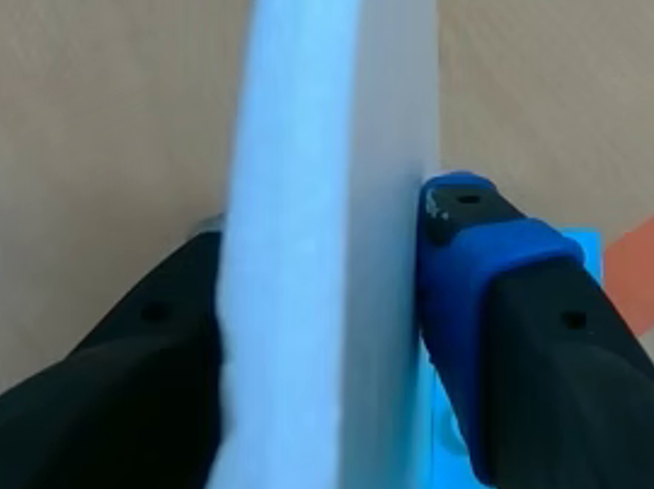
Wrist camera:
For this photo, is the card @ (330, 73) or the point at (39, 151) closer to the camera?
card @ (330, 73)
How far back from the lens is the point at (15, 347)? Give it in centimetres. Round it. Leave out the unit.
21
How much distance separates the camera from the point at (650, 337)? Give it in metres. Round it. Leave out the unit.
0.20
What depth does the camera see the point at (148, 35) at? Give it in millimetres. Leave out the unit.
247
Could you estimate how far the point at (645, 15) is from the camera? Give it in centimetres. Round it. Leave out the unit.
23
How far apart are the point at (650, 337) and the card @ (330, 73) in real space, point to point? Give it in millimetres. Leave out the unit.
140
